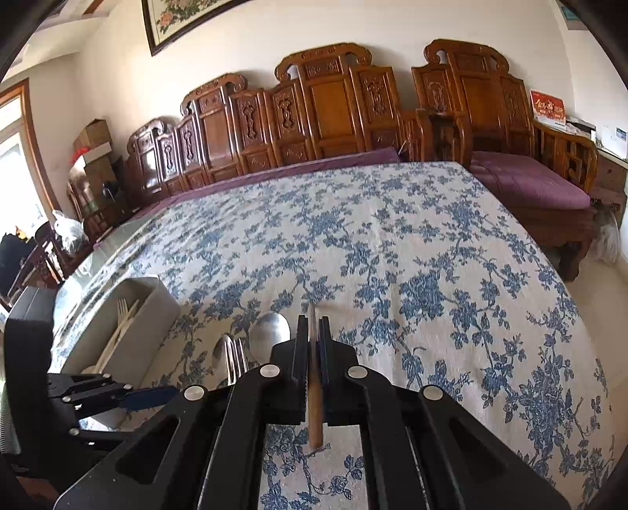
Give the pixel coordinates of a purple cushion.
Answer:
(526,180)

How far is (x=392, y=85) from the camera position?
0.906 meters

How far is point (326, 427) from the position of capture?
149 millimetres

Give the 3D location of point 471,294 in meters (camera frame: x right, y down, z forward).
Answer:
(0.163, 0.030, 0.209)

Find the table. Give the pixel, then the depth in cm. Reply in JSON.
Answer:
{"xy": [392, 243], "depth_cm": 30.4}

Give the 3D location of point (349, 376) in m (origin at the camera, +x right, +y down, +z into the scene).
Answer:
(0.013, 0.039, 0.077)

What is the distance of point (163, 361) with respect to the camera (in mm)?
225

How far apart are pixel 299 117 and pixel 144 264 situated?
1.056 meters

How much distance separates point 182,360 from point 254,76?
4.776 ft

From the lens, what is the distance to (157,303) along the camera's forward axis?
250mm

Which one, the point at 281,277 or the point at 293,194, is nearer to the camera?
the point at 281,277

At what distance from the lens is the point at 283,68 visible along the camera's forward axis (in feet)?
3.186

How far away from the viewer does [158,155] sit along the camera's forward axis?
138.6cm

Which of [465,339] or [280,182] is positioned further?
[280,182]

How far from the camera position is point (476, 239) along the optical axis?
0.270m

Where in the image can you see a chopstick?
(314, 399)

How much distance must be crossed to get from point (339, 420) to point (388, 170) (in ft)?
1.879

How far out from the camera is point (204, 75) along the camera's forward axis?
1.050m

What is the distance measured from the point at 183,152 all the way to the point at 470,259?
169.2 cm

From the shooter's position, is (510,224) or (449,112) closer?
(510,224)
